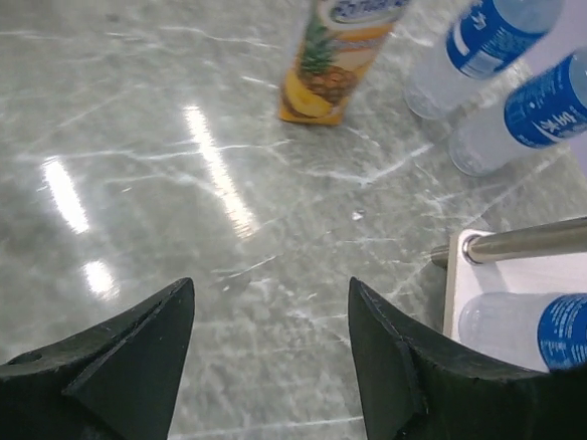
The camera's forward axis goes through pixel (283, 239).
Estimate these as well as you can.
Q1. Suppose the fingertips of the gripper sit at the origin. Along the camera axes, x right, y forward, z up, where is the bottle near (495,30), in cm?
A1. 17.3, 16.0, 18.4

